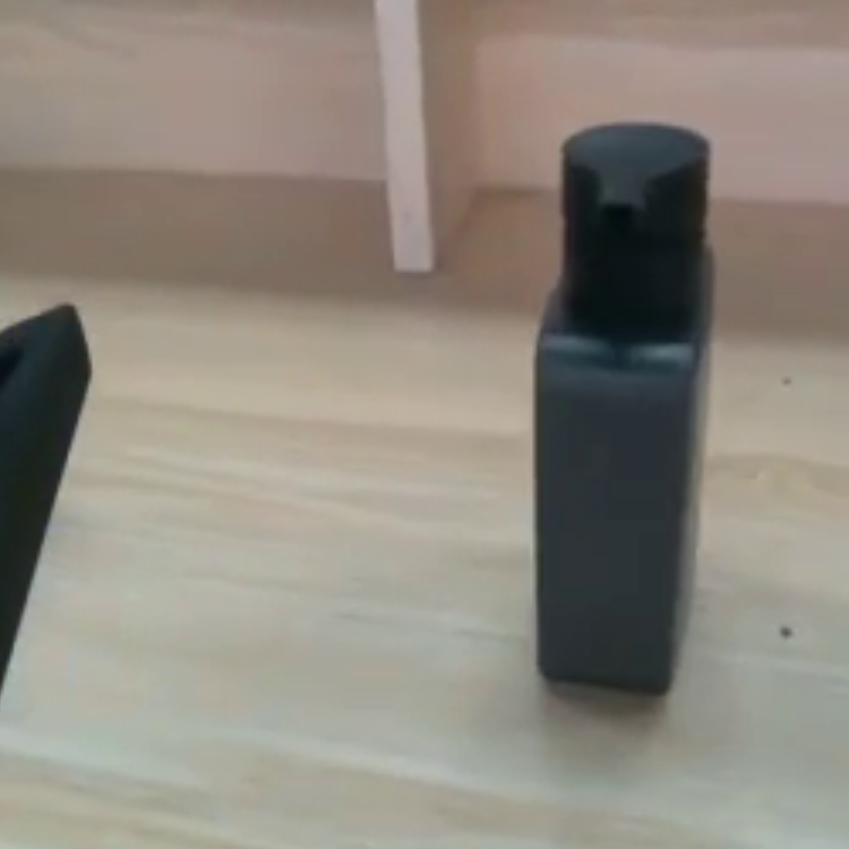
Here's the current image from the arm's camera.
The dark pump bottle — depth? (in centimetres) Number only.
23
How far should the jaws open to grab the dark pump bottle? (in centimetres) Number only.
3
